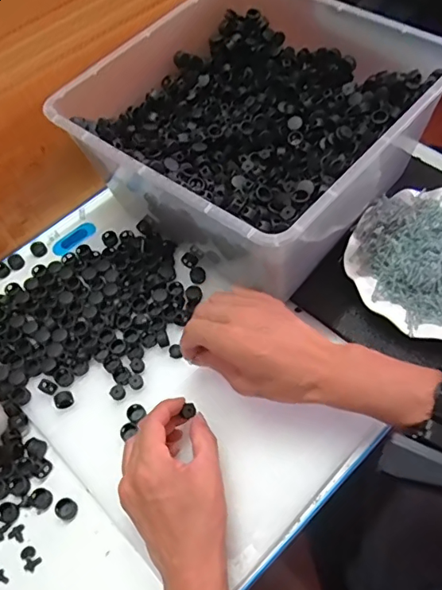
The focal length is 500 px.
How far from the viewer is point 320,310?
0.510 meters

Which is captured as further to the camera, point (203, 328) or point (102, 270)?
point (102, 270)

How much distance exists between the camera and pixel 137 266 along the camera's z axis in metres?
0.557

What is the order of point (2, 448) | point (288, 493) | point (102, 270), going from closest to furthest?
point (288, 493) → point (2, 448) → point (102, 270)

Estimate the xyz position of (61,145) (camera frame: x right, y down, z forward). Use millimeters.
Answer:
(-178, -166, 583)

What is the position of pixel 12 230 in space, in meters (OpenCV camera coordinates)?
(-0.241, -0.073, 0.601)

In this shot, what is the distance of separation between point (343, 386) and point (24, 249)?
412 mm

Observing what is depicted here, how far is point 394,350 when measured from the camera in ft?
1.556

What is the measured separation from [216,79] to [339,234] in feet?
0.830

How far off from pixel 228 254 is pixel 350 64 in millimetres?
260

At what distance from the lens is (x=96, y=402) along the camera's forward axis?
0.478 metres

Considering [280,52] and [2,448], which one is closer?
[2,448]

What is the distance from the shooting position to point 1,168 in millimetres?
544

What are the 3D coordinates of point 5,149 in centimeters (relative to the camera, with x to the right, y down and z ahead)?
(-22.0, -14.7, 53.4)

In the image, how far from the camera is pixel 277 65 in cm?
60.9

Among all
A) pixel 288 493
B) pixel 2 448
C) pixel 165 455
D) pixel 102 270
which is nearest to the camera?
pixel 165 455

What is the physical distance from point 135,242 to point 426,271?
1.027 ft

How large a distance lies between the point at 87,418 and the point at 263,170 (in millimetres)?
320

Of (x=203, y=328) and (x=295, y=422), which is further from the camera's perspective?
(x=295, y=422)

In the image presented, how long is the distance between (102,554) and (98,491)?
0.051m

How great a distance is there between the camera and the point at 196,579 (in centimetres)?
34.5

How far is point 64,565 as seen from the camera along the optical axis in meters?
0.416

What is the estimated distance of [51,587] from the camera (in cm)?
40.9
